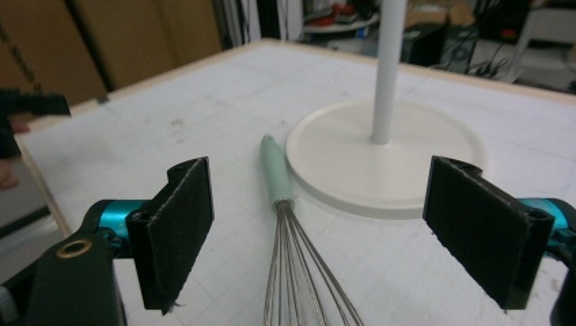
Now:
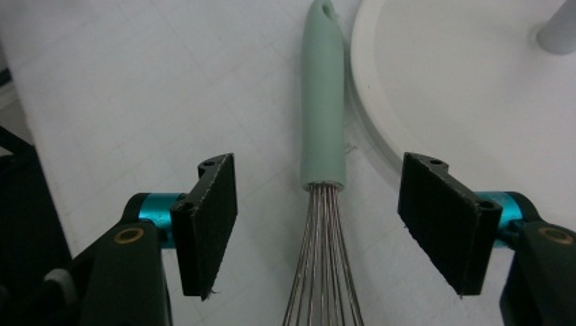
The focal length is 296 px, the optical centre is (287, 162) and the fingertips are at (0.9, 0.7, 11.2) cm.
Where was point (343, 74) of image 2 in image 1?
[284, 162]
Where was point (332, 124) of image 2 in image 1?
[282, 178]
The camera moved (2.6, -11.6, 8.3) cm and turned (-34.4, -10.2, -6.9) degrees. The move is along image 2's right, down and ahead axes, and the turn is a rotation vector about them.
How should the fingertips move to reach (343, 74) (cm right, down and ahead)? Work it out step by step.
Match in image 1: (284, 162)
Lens distortion: small
Without the rotation = (284, 162) rotated by (34.4, 10.2, 6.9) degrees = (357, -39)
Parallax in y = -39 - 74 = -113 px
Pixels from centre = -39 - 162 = -201 px
Depth = (focal length × move down - pixels from centre × move ahead) / parallax = (296 × (-11.6) - (-201) × 8.3) / (-113) = (-3433.6 - (-1668.3)) / (-113) = -1765.3 / (-113) = 15.6 cm
Right of the camera = (x - centre x) × depth / focal length = (343 - 287) × 15.6 / 296 = 3.0 cm
Down from the camera = (y - centre y) × depth / focal length = (74 - 162) × 15.6 / 296 = -4.6 cm
Offset = (right, down, depth) - fingertips = (3.0, -4.6, 15.6) - (0.9, 0.7, 11.2) = (2.1, -5.3, 4.4) cm
Between the fingers? no
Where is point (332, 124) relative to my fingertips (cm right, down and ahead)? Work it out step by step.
Match in image 1: (282, 178)
Lens distortion: small
Without the rotation = (282, 178) rotated by (34.4, 10.2, 6.9) degrees = (351, -16)
Parallax in y = -16 - 124 = -140 px
Pixels from centre = -16 - 162 = -178 px
Depth = (focal length × move down - pixels from centre × move ahead) / parallax = (296 × (-11.6) - (-178) × 8.3) / (-140) = (-3433.6 - (-1477.4)) / (-140) = -1956.2 / (-140) = 14.0 cm
Right of the camera = (x - centre x) × depth / focal length = (332 - 287) × 14.0 / 296 = 2.1 cm
Down from the camera = (y - centre y) × depth / focal length = (124 - 162) × 14.0 / 296 = -1.8 cm
Offset = (right, down, depth) - fingertips = (2.1, -1.8, 14.0) - (0.9, 0.7, 11.2) = (1.2, -2.5, 2.8) cm
Between the fingers? no
